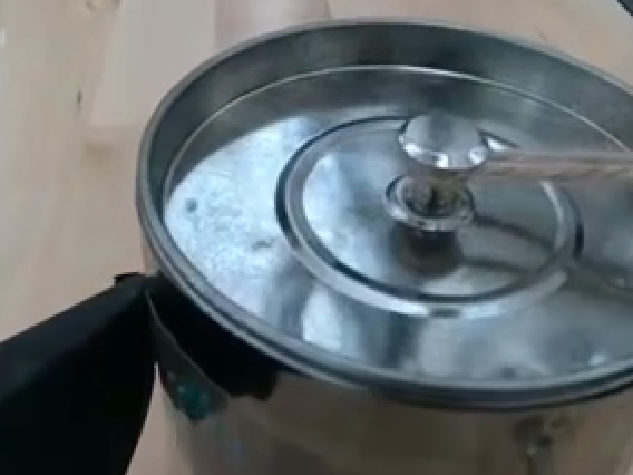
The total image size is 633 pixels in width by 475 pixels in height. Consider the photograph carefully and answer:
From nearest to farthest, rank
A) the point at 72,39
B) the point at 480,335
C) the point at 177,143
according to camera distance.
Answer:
the point at 480,335
the point at 177,143
the point at 72,39

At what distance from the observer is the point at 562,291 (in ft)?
0.268

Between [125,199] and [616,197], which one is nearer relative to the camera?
[616,197]

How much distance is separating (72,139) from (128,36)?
73mm

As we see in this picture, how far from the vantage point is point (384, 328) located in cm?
7.6

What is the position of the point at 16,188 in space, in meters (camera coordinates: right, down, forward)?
(-0.089, -0.015, 0.220)

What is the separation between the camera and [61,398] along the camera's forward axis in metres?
0.080

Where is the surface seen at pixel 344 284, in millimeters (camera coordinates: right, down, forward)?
(3, 5, 81)

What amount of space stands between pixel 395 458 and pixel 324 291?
19 millimetres

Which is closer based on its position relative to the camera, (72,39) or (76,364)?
(76,364)

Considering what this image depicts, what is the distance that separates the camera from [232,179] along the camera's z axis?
95 millimetres

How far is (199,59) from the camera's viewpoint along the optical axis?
28.1 centimetres

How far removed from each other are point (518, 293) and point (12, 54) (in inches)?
9.88

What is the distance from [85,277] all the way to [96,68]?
0.110 meters

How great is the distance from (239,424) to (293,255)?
0.065ft

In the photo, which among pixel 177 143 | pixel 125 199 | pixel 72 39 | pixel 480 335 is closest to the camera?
pixel 480 335

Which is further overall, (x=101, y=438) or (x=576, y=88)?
(x=576, y=88)

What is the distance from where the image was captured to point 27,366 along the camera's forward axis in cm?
7.7

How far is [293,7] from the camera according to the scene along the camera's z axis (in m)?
0.319

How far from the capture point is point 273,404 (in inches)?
3.04

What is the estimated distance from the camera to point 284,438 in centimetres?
8.0

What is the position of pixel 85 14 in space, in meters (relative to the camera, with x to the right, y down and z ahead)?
(-0.097, -0.094, 0.305)

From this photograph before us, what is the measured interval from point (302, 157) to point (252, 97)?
0.62 inches
